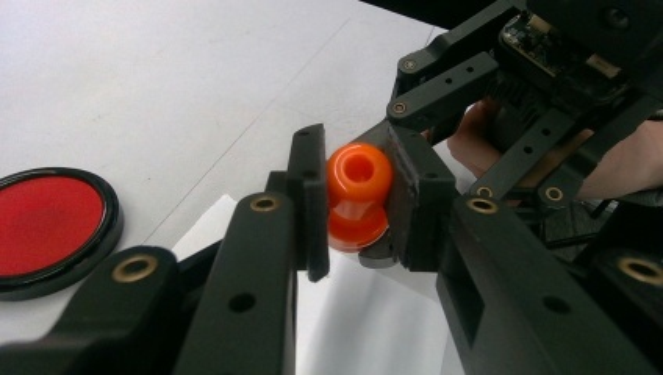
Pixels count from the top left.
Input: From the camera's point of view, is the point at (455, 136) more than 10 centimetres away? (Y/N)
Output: Y.
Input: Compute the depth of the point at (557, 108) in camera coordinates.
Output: 12.4 centimetres.
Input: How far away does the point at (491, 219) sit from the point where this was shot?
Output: 6.8 centimetres.
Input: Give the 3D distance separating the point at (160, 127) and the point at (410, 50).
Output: 26.5 centimetres.
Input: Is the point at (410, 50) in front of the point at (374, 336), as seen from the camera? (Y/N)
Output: N.
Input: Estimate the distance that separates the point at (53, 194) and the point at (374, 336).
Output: 17.7 centimetres.
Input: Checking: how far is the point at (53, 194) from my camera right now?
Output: 17.1 centimetres.
